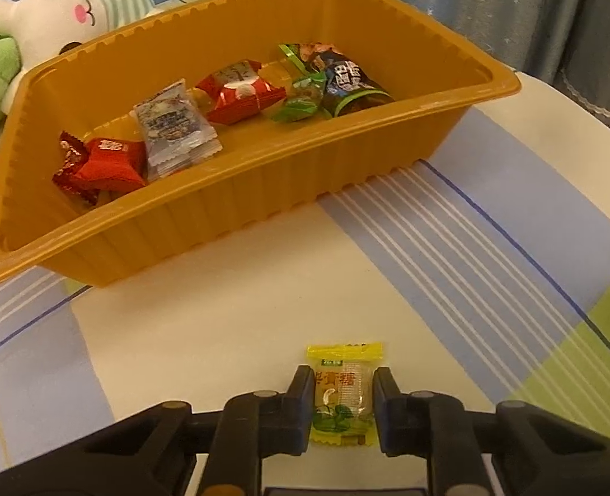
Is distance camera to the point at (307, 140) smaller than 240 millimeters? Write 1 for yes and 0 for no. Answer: 1
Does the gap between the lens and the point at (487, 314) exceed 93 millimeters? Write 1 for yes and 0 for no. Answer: 1
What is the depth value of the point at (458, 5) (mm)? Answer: About 934 millimeters
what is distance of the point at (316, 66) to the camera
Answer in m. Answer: About 0.283 meters
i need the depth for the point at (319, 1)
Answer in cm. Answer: About 30.5 centimeters
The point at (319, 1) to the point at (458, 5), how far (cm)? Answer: About 86.6 centimeters
